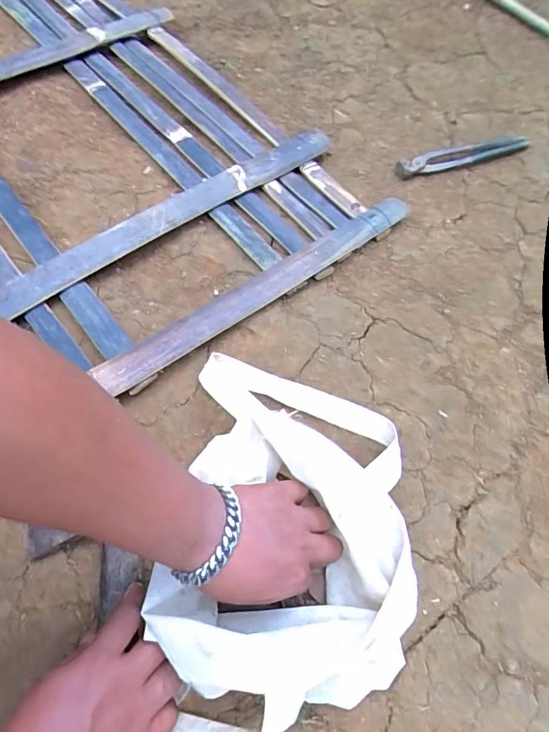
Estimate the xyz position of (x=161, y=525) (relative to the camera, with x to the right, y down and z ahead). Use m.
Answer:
(-0.070, 0.099, 0.282)

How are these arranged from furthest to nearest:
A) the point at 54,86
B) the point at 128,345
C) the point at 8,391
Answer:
the point at 54,86
the point at 128,345
the point at 8,391

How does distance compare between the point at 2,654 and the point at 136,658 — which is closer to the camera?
the point at 136,658

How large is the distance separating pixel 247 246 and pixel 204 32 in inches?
22.37

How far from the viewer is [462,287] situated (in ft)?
1.934

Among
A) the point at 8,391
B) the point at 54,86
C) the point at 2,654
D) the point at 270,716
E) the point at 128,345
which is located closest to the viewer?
the point at 8,391

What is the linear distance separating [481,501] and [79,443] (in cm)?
39.2

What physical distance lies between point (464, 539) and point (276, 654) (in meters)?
0.218

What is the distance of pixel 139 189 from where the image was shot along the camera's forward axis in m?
0.642

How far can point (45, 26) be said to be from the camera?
0.797m

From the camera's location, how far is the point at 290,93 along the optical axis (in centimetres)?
76.1

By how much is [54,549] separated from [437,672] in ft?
1.183

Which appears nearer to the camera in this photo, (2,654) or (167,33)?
(2,654)

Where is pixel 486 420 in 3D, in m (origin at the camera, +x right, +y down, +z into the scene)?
(0.233, 0.060, 0.500)

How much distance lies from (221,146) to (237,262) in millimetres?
212

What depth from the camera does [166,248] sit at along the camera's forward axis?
23.71 inches

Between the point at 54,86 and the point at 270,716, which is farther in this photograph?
the point at 54,86

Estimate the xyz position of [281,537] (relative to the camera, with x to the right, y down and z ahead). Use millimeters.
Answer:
(5, 133, 353)

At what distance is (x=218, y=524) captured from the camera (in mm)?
323

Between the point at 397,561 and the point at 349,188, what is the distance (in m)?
0.520

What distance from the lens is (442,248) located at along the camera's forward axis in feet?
2.030

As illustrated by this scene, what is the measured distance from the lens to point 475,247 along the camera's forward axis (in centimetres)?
62.3

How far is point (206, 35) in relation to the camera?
2.852ft
